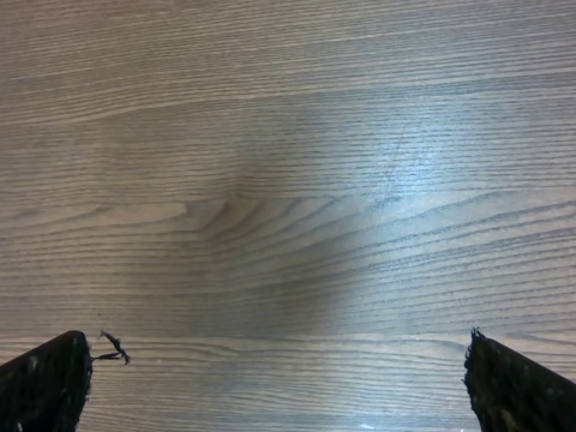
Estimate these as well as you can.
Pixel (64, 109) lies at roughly 36cm from the camera.
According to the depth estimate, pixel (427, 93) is 33cm from the camera.
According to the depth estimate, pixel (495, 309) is 33cm from the camera.
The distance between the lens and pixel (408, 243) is 33cm.
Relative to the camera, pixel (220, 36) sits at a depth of 34cm.
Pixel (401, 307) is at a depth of 33cm.
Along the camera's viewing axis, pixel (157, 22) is 35cm out.
